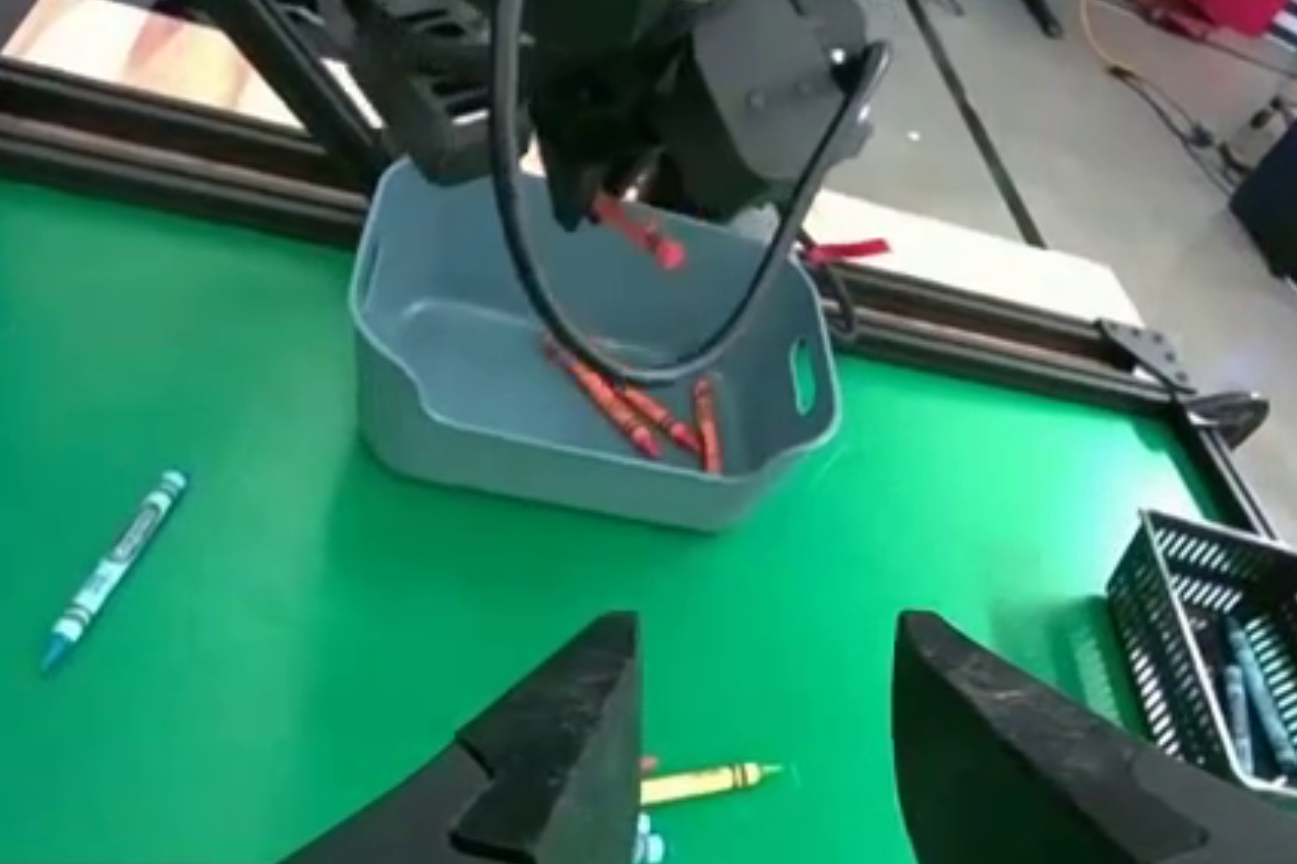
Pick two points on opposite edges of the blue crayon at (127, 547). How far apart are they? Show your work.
Physical size ≈ 8.8 cm
Edge pixels: (44, 664), (182, 470)
Size in the image = √((182 - 44)² + (664 - 470)²) = 238 px
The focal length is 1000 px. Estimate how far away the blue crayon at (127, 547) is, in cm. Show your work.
Depth = focal length · physical size / size in the image = 1000 · 8.8 / 238 = 37.0 cm
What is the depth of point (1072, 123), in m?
3.546
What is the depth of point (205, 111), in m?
0.506
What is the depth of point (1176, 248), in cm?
310.9
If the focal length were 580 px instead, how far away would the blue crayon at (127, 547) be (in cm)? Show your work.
Depth = focal length · physical size / size in the image = 580 · 8.8 / 238 = 21.4 cm
